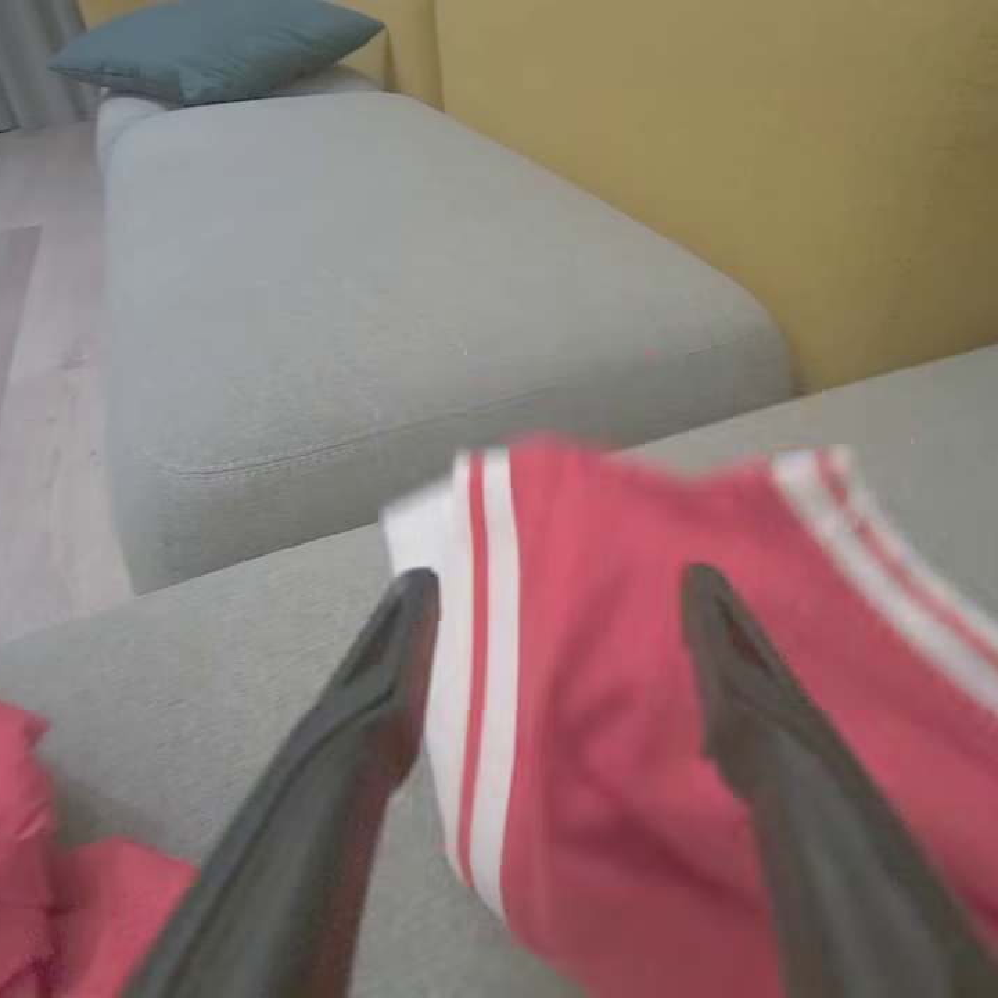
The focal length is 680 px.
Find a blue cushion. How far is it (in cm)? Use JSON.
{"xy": [216, 42], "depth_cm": 117.8}
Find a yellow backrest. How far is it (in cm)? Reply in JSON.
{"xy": [806, 167], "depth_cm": 57.8}
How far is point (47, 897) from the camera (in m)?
0.171
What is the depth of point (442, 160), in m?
0.861
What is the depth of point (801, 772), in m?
0.070
